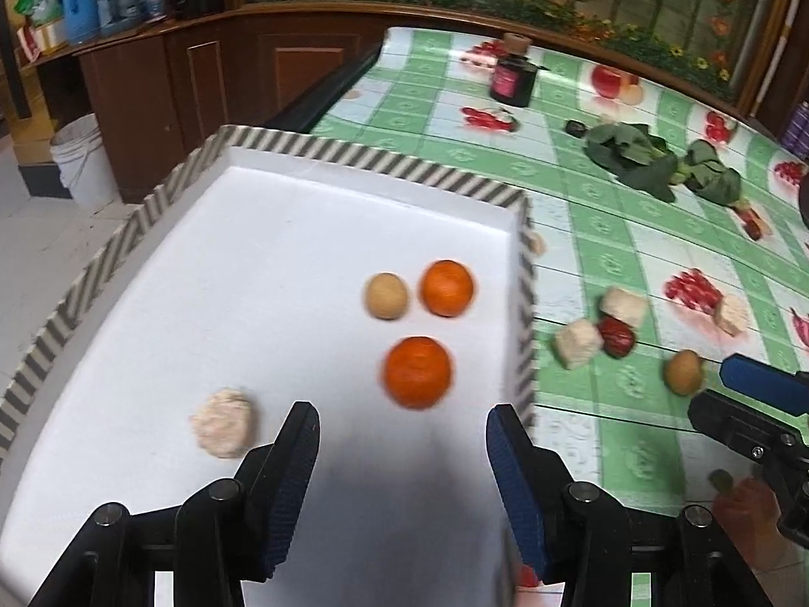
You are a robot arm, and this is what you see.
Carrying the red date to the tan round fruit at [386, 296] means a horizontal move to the left in the frame.
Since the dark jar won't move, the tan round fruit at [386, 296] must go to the right in the image to meet it.
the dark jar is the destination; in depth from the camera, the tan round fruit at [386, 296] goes farther
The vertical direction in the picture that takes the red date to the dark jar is up.
